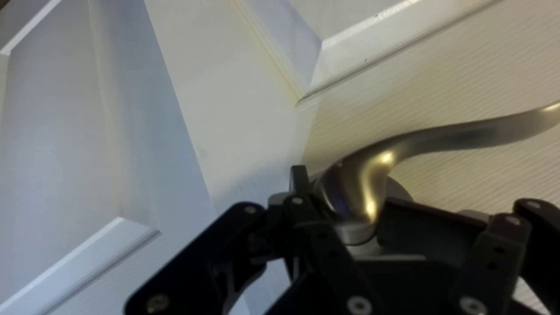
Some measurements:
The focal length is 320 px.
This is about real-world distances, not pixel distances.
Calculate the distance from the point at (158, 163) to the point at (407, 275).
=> 26.2 centimetres
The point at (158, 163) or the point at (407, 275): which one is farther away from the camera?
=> The point at (158, 163)
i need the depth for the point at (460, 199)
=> 16.3 centimetres
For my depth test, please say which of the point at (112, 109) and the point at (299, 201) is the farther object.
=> The point at (112, 109)
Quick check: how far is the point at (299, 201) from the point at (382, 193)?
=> 3.8 centimetres
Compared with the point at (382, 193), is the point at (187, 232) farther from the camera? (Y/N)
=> Y
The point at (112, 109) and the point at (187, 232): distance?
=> 20.3 centimetres
